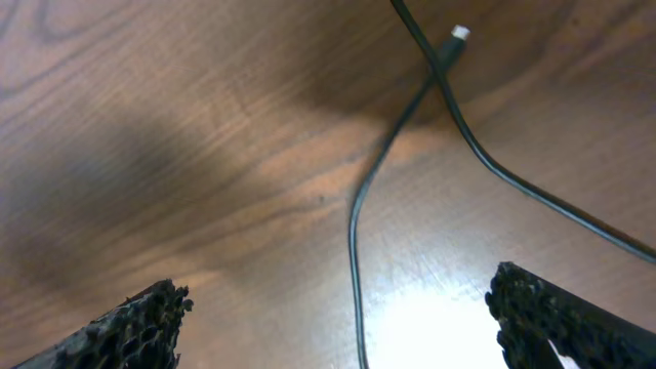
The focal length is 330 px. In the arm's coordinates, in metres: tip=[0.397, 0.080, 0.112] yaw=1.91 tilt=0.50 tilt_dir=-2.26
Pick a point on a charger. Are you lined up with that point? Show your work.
Charger: at (353, 221)
Spot straight below the gripper: (377, 238)
Gap right in the picture ≈ -0.014 m
Gap up in the picture ≈ 0.010 m
Picture right, in the arm's axes = (cos(yaw), sin(yaw)) = (cos(1.91), sin(1.91)) = (-0.333, 0.943)
Picture up, in the arm's axes = (-sin(yaw), cos(yaw)) = (-0.943, -0.333)
Move = gap right * picture right + gap up * picture up = -0.014 * (-0.333, 0.943) + 0.010 * (-0.943, -0.333) = (-0.005, -0.017) m
Goal = tip + move = (0.397, 0.080) + (-0.005, -0.017) = (0.392, 0.063) m
Distance to move = sqrt((-0.005)^2 + (-0.017)^2) = 0.018 m
Lined up (within 0.02 m)? 0.018 < 0.02, so yes
